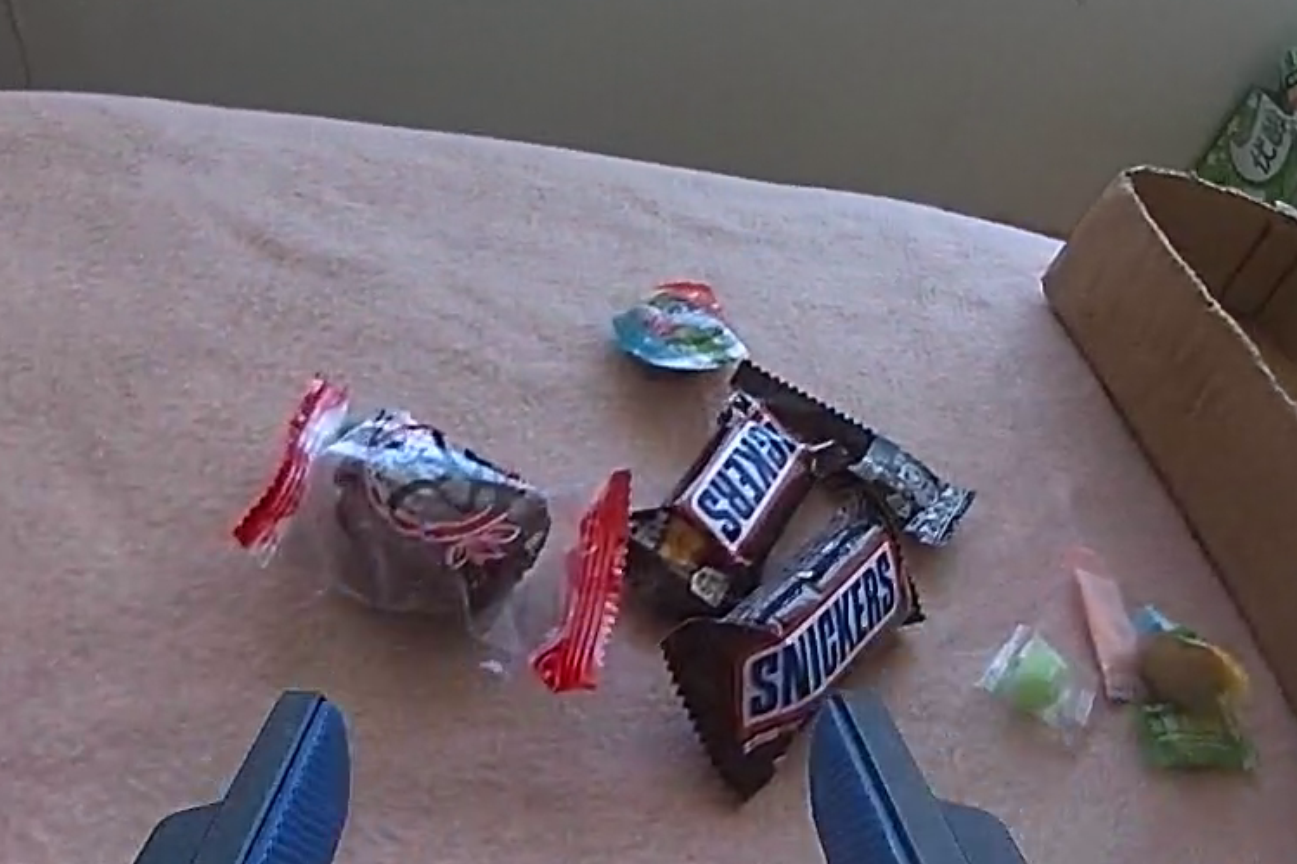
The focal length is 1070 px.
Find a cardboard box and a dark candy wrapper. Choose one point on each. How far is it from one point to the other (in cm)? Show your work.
Cardboard box: pixel (1176, 277), depth ≈ 31.5 cm
Dark candy wrapper: pixel (927, 502), depth ≈ 28.5 cm
Difference across the image ≈ 12.6 cm
Depth difference = 31.5 − 28.5 = 3.0 cm
Distance = √(difference across the image² + depth difference²) = √(12.6² + 3.0²) = 13.0 cm
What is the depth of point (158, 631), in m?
0.203
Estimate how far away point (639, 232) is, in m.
0.340
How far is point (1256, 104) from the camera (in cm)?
86.8
